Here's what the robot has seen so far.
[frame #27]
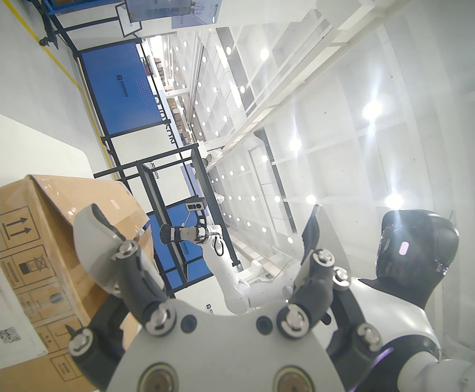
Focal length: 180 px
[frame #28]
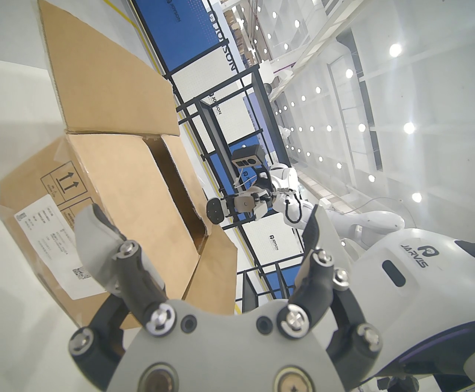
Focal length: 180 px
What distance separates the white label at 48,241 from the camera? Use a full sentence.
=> The depth of the white label at 48,241 is 0.20 m.
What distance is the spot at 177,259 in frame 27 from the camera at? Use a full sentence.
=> The scene depth at the spot at 177,259 in frame 27 is 1.07 m.
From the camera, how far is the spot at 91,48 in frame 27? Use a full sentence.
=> The spot at 91,48 in frame 27 appears at a camera distance of 2.75 m.
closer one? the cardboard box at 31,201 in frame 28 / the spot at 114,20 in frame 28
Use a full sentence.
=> Between the cardboard box at 31,201 in frame 28 and the spot at 114,20 in frame 28, the one closer to the camera is the cardboard box at 31,201 in frame 28.
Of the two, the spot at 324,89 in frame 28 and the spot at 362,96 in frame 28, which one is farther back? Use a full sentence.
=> Out of the spot at 324,89 in frame 28 and the spot at 362,96 in frame 28, the one further from the camera is the spot at 324,89 in frame 28.
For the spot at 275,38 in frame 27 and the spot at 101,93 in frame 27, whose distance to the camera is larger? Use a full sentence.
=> Of the spot at 275,38 in frame 27 and the spot at 101,93 in frame 27, the more remote from the camera is the spot at 275,38 in frame 27.
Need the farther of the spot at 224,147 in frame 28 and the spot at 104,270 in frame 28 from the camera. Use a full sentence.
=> Between the spot at 224,147 in frame 28 and the spot at 104,270 in frame 28, the more distant from the lens is the spot at 224,147 in frame 28.
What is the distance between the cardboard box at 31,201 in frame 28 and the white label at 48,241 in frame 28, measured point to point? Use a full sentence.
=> A straight line from the cardboard box at 31,201 in frame 28 to the white label at 48,241 in frame 28 would be 0.05 m long.
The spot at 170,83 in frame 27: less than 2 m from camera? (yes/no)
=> no
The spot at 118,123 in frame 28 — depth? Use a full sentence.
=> Along the camera's viewing axis, the spot at 118,123 in frame 28 is 0.20 m out.
